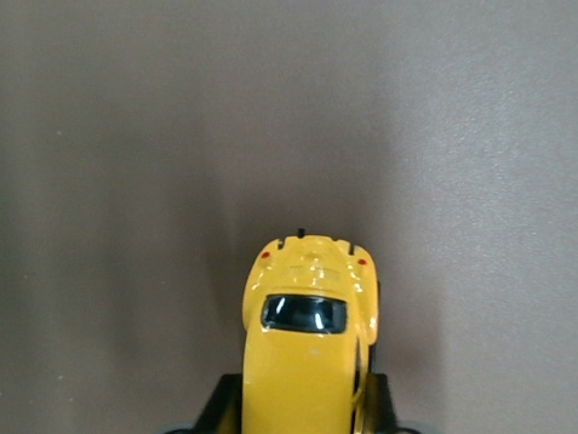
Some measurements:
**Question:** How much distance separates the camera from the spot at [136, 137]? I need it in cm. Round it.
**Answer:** 18 centimetres

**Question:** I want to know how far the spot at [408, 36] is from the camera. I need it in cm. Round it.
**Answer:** 16 centimetres

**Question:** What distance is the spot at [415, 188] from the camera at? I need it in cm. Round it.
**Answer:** 16 centimetres

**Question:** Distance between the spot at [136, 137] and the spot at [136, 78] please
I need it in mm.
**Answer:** 21 millimetres

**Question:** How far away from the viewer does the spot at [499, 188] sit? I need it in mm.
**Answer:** 159 millimetres

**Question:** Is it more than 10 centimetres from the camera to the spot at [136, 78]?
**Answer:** yes

